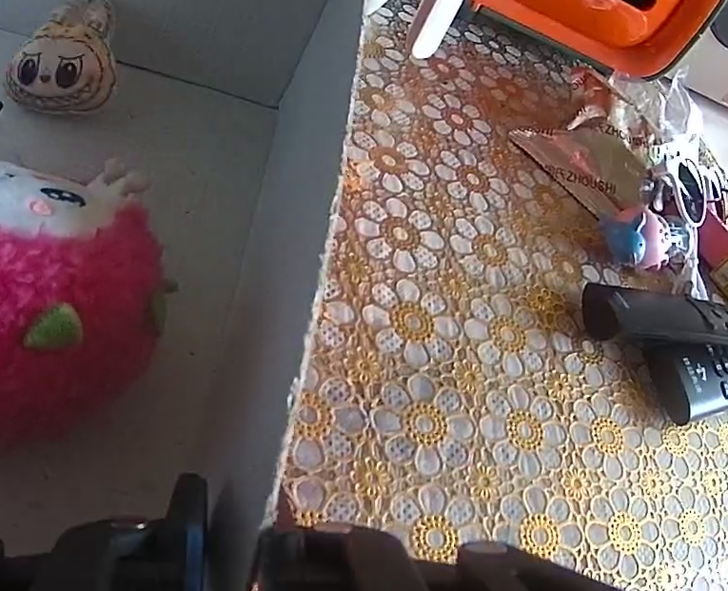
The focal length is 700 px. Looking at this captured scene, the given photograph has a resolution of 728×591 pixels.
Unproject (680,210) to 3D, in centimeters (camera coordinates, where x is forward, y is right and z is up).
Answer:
(38.8, 18.9, 5.0)

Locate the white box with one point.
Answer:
[306, 213]

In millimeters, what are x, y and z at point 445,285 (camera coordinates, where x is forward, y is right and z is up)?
(325, 38, 5)

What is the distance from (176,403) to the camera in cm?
23.8

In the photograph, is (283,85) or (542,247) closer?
(283,85)

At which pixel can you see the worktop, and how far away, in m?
(487,442), 0.290 m

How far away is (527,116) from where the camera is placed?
0.426 metres

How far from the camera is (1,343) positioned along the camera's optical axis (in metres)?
0.150

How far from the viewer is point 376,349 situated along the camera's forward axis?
29.1 centimetres

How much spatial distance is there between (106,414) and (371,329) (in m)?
0.117

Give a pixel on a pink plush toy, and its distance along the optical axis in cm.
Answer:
[7, 308], 15.1 cm

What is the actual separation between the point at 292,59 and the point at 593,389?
8.19 inches

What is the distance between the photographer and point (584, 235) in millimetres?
386

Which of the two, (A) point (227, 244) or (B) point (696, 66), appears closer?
(A) point (227, 244)

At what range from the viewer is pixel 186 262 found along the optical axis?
27.1 cm

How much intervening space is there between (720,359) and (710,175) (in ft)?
0.475

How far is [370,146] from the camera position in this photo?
0.355 m

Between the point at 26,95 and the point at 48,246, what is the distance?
14.6 centimetres

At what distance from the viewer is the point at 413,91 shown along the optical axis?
39.4 cm

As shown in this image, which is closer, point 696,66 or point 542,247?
point 542,247
